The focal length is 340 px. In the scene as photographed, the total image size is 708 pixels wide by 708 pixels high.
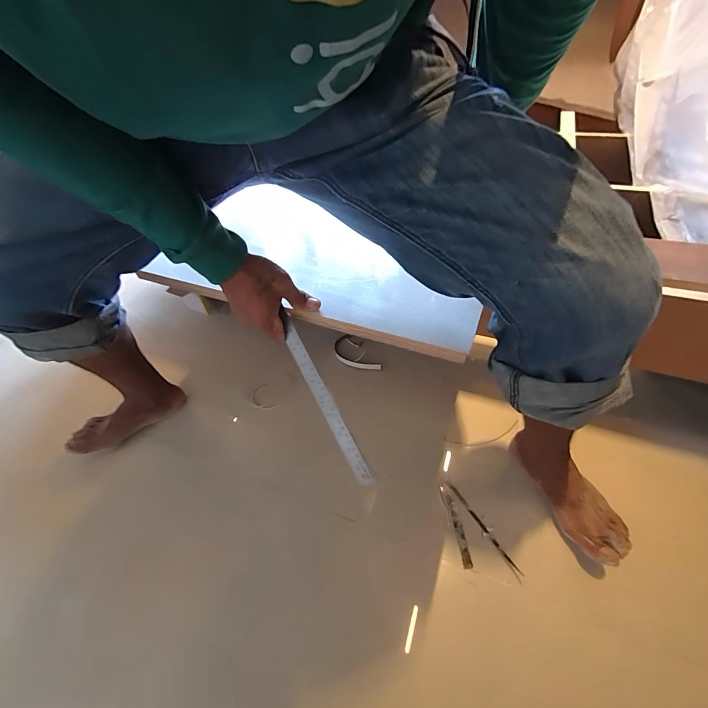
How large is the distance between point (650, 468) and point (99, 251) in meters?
0.892

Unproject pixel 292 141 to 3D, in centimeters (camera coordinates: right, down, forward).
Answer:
(-6.0, -20.6, 32.5)

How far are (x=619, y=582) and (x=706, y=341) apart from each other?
437mm

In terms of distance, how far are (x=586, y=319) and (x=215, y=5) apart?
32.0 centimetres

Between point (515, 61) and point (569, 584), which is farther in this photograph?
point (569, 584)

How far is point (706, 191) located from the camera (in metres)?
0.597

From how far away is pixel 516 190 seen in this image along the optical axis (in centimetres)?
26.9

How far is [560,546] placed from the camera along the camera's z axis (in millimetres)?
547

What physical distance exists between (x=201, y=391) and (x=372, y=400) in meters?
0.521

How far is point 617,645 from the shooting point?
1.568 ft

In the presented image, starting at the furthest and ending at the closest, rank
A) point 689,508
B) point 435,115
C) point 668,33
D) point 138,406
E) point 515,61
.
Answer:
1. point 668,33
2. point 138,406
3. point 689,508
4. point 515,61
5. point 435,115

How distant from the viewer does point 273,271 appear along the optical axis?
419 mm

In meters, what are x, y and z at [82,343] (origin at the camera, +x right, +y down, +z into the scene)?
(-0.407, -0.016, 0.504)

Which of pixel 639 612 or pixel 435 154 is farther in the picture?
pixel 639 612

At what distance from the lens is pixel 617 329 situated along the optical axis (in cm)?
27.8

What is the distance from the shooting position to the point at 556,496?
0.555m

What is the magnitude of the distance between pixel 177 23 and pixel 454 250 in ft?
0.812

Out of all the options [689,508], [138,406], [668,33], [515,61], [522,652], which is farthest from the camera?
[668,33]

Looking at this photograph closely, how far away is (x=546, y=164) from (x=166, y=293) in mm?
1005

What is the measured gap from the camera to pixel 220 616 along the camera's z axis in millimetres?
750

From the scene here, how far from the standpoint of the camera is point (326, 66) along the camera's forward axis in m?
0.207

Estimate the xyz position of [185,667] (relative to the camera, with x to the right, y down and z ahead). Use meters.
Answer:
(-0.337, 0.628, 0.673)

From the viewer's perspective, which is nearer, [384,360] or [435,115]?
[435,115]
